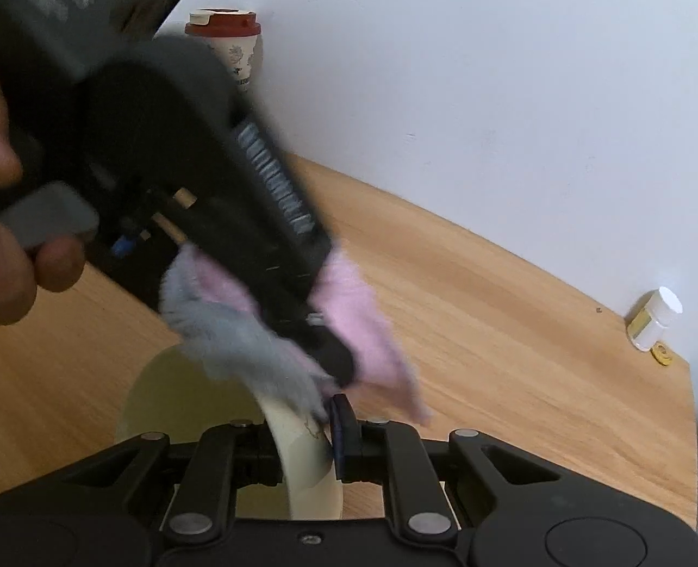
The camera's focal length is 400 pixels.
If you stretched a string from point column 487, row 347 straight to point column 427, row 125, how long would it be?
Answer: It's about 27.7 cm.
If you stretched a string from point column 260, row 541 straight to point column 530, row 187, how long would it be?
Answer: It's about 49.3 cm.
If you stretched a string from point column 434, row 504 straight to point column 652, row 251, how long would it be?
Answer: It's about 51.1 cm.
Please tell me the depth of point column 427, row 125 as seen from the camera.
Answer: Estimated at 47.4 cm.
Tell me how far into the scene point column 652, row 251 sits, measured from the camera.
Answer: Around 40.4 cm.
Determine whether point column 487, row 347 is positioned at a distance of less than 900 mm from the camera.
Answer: yep
